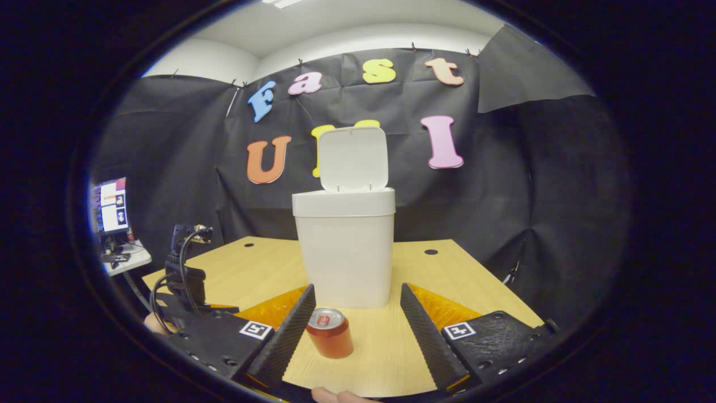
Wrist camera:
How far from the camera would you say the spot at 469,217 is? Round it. Looking through the camera, the spot at 469,217 is about 72 centimeters away.
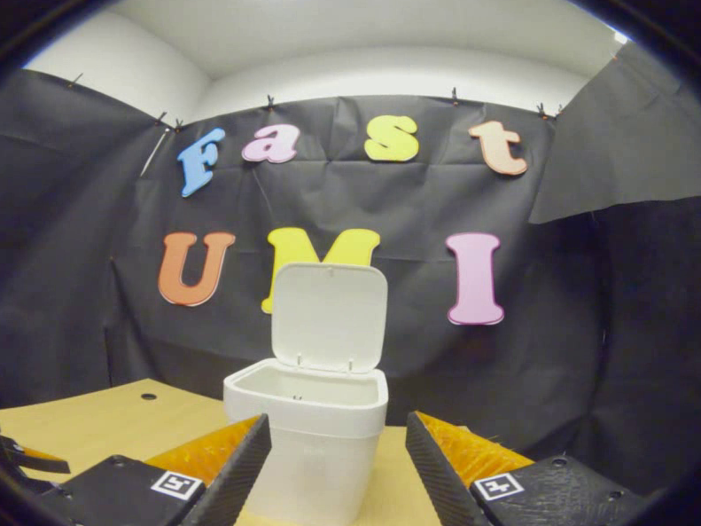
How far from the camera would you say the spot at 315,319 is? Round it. Looking through the camera, the spot at 315,319 is about 46 centimeters away.
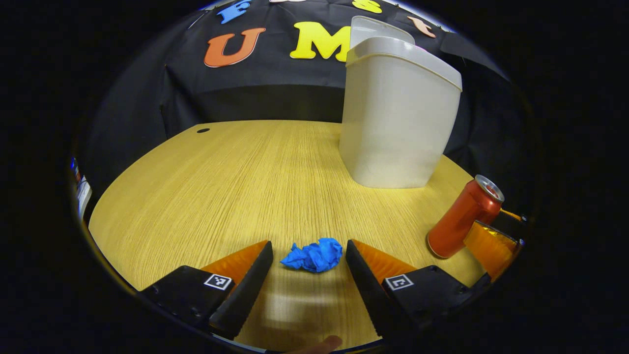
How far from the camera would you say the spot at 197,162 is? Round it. Looking through the camera, the spot at 197,162 is about 29 centimeters away.
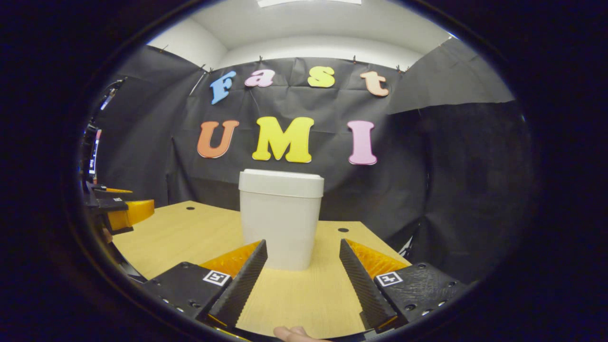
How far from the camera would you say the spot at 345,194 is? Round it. Looking through the camera, the spot at 345,194 is about 81 centimeters away.
